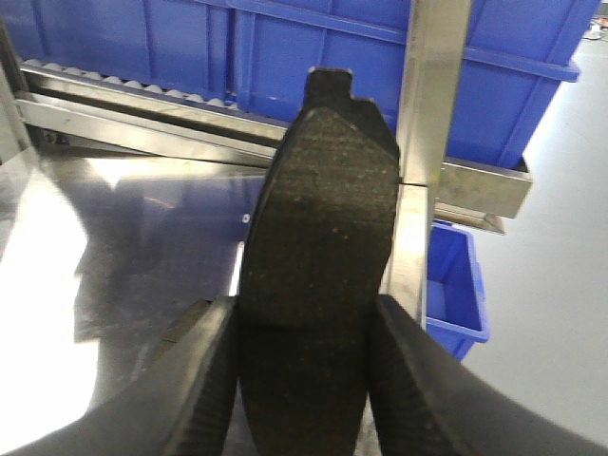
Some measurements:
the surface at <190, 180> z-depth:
0.649 m
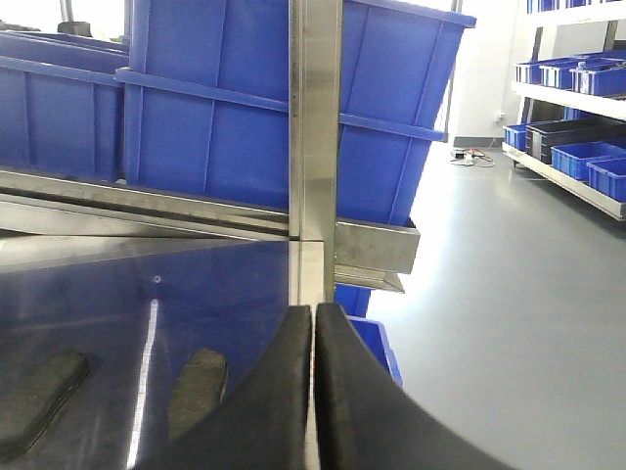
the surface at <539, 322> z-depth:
2.068 m
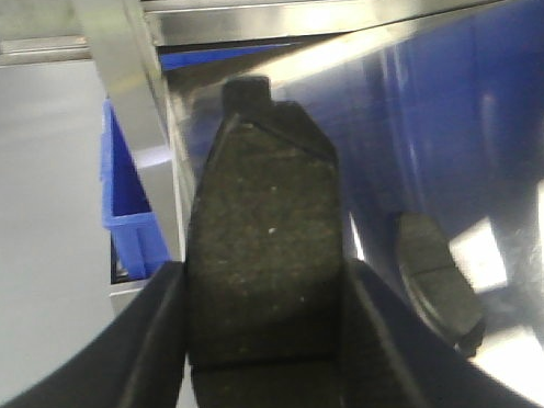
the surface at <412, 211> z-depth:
0.417 m
